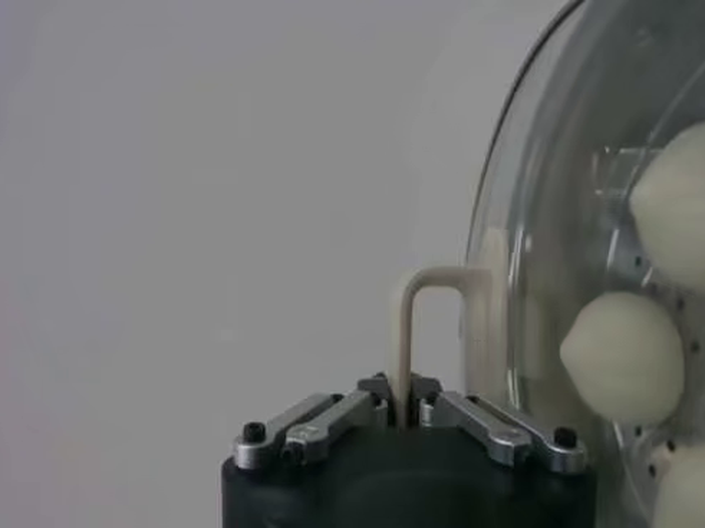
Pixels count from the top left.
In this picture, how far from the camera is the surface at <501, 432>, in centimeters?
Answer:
15.8 centimeters
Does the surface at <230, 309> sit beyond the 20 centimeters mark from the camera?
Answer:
yes
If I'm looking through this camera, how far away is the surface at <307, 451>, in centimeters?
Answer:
15.2 centimeters
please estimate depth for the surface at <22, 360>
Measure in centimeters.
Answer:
48.3 centimeters
